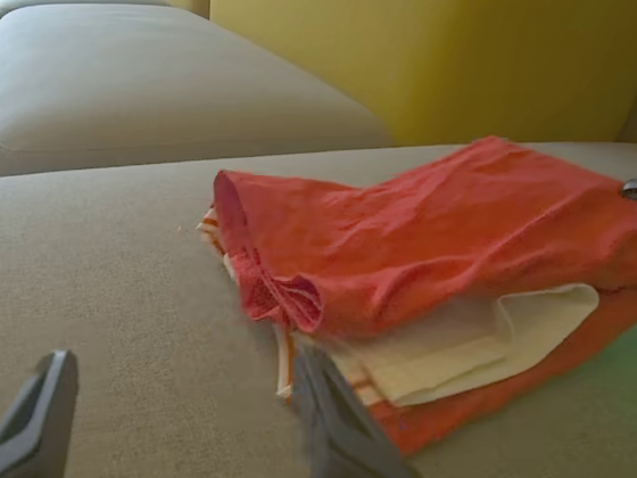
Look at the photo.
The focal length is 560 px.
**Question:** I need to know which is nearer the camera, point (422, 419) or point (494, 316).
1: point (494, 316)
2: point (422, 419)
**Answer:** 2

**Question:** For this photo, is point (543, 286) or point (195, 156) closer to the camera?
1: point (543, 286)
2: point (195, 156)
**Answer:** 1

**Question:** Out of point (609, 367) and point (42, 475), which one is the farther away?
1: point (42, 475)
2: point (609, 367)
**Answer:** 2

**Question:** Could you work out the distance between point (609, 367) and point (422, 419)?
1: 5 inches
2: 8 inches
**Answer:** 1

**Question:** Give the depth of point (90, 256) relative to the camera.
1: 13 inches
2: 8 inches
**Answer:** 1

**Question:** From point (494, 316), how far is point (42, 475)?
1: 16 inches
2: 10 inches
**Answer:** 2

